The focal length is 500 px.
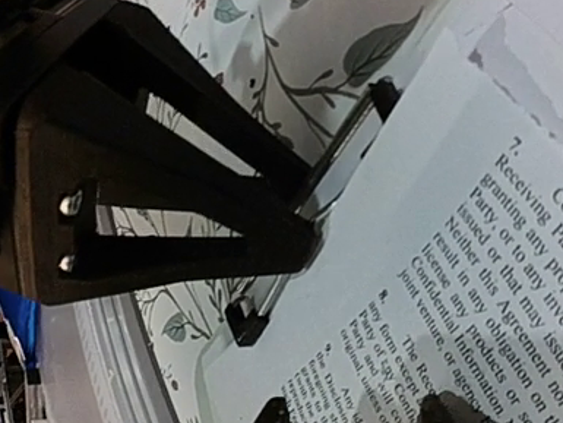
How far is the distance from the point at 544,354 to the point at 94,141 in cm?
10.0

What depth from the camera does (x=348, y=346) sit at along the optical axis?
127 mm

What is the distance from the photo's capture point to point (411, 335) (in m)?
0.111

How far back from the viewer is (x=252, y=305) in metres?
0.168

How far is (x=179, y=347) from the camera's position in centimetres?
24.5

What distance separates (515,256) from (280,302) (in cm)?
7.8

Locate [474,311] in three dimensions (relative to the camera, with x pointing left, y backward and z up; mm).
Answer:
(-40, -98, -22)

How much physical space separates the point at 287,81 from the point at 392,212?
0.073m

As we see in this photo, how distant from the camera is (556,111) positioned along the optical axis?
3.38 inches

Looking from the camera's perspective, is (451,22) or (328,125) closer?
(451,22)

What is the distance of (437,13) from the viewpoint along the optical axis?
0.115 meters

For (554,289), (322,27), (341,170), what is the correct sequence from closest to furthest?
1. (554,289)
2. (341,170)
3. (322,27)

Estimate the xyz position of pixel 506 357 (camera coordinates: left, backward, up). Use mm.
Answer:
(-45, -91, -31)

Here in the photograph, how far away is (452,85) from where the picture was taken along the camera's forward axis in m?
0.106

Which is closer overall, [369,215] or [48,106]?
[48,106]

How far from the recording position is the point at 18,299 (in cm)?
74.0

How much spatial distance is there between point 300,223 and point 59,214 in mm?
60

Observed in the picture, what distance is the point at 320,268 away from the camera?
5.40 inches

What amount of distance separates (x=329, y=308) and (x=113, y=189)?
0.210 feet

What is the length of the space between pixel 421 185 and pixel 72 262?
0.091 metres

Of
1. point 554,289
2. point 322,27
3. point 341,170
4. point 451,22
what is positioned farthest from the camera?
point 322,27

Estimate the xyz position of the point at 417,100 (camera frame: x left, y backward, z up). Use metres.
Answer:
(-0.032, -0.113, 0.026)

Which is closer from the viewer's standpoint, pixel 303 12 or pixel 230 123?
pixel 230 123
